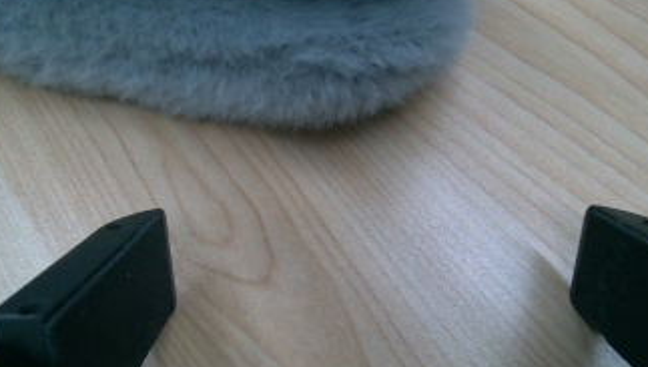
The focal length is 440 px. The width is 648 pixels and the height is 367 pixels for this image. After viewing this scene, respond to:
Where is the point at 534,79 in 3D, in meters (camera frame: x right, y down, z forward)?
(0.062, -0.031, 0.127)

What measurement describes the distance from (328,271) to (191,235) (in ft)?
0.112

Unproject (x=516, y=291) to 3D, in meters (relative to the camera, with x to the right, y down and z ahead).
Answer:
(0.044, 0.025, 0.098)

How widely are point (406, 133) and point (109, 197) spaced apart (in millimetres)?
79

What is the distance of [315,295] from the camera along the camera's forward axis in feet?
0.323

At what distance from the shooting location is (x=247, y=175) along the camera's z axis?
114 mm

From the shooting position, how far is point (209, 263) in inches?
4.04

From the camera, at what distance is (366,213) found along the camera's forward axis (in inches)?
4.25

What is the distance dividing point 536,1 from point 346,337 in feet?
0.409

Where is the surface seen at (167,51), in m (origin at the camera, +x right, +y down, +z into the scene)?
(-0.040, -0.034, 0.112)

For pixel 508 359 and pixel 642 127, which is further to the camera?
pixel 642 127

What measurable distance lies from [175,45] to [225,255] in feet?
0.178

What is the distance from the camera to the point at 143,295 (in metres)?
0.071

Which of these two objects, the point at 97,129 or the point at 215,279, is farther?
the point at 97,129

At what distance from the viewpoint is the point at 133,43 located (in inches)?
4.46

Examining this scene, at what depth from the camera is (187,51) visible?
0.111m

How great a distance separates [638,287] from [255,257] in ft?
0.247

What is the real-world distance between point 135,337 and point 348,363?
44 millimetres

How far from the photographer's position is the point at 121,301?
0.211ft

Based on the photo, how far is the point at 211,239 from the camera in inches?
4.15

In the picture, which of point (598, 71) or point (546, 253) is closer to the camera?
point (546, 253)
